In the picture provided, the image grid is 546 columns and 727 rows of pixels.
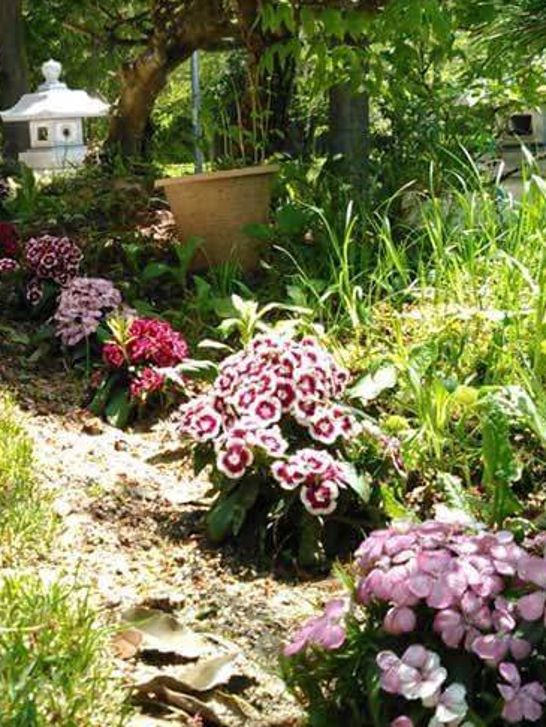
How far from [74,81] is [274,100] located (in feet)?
41.5

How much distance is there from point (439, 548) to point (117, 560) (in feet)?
2.61

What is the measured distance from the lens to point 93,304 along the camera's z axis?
3.79 m

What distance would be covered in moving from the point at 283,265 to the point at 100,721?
9.10ft

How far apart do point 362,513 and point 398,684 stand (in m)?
0.90

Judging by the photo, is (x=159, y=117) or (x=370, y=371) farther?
(x=159, y=117)

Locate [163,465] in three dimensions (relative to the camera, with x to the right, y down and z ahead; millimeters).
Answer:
(-281, 261, 3047)

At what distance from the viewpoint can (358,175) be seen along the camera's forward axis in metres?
4.58

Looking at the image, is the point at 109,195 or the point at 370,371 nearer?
the point at 370,371

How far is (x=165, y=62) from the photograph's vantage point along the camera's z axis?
6.51 metres

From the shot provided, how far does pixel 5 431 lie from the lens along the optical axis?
2.90 metres

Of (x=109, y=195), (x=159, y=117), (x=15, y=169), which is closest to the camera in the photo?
(x=109, y=195)

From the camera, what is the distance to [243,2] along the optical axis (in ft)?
17.1

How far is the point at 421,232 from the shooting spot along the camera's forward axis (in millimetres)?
3872

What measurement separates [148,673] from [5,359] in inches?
86.2

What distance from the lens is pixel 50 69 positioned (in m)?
13.5

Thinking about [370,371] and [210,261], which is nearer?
[370,371]

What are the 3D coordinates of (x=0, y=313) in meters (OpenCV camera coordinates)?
(-1.04, -0.19, 4.48)

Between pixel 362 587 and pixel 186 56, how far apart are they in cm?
515

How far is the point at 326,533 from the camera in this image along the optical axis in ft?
8.32

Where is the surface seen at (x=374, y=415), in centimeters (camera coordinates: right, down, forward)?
(24, 12, 285)

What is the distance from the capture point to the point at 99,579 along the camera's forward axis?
7.33 feet

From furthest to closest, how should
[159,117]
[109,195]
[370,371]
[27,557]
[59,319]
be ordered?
[159,117] → [109,195] → [59,319] → [370,371] → [27,557]
